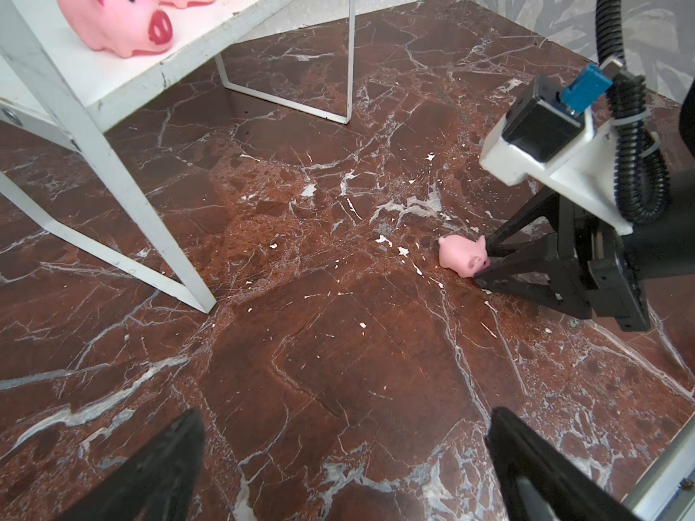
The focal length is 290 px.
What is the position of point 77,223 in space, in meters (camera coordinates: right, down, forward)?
(-0.276, -0.036, 0.297)

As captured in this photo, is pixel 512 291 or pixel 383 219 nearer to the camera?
pixel 512 291

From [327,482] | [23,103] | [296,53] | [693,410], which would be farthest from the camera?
[296,53]

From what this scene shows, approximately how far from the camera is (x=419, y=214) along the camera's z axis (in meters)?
0.314

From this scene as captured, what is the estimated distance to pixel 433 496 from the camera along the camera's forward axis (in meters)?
0.188

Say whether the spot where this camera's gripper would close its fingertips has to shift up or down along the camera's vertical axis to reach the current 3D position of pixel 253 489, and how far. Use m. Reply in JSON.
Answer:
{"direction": "down", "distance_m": 0.087}

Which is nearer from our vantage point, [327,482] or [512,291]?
[327,482]

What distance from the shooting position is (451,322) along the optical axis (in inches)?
9.86

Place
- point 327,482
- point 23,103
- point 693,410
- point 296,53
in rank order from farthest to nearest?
point 296,53 → point 693,410 → point 327,482 → point 23,103

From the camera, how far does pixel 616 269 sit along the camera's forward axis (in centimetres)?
16.1

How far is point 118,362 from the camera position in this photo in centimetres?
22.7

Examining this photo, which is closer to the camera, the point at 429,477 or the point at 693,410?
the point at 429,477

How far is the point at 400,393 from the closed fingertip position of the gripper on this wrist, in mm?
139

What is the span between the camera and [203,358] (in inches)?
9.07

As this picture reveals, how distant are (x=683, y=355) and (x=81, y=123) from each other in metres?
0.419

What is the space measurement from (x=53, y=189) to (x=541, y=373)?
1.672 feet

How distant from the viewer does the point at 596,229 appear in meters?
0.182

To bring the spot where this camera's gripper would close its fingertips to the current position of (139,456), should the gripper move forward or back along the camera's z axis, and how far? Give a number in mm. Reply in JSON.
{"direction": "back", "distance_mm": 22}

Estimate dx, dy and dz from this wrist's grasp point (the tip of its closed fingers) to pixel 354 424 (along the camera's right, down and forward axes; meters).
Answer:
(0.006, 0.059, 0.114)

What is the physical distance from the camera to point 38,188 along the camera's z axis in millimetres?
321

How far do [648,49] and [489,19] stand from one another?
272 mm

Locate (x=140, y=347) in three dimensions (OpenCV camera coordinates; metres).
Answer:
(-0.165, 0.065, 0.233)

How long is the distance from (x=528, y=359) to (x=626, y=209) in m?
0.128

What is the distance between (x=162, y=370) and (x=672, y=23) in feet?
2.710

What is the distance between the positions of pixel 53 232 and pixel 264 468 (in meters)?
0.298

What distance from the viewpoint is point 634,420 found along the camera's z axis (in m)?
0.214

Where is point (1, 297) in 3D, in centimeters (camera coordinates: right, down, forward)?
(-30.2, 3.0, 25.3)
